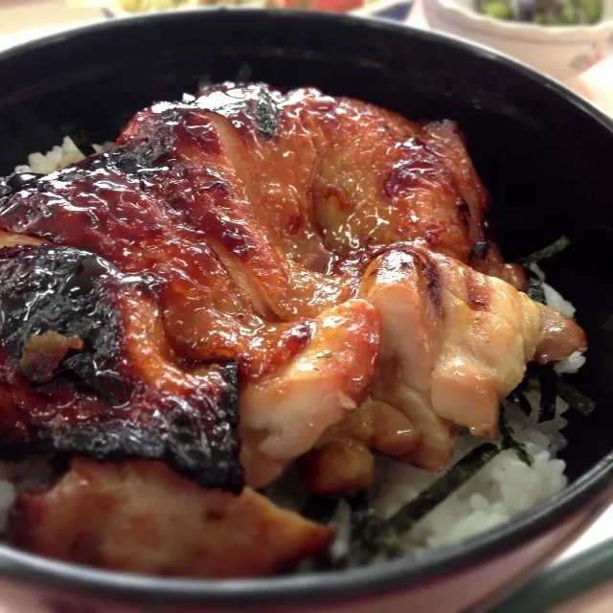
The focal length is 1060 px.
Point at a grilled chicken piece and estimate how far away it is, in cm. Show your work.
Location: (160, 524)
Endpoints: (13, 510), (329, 541)
Apparent size = √((329 − 13)² + (541 − 510)²) = 318 px
Actual size ≈ 5.8 cm
Distance = focal length × actual size / apparent size = 1060 × 5.8 / 318 = 19.3 cm
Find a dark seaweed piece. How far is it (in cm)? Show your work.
Location: (443, 487)
Endpoints: (394, 528), (496, 444)
Apparent size = √((496 − 394)² + (528 − 444)²) = 132 px
Actual size ≈ 2.8 cm
Distance = focal length × actual size / apparent size = 1060 × 2.8 / 132 = 22.5 cm
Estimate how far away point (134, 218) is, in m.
0.23
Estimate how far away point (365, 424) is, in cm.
21.8
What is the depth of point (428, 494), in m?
0.22
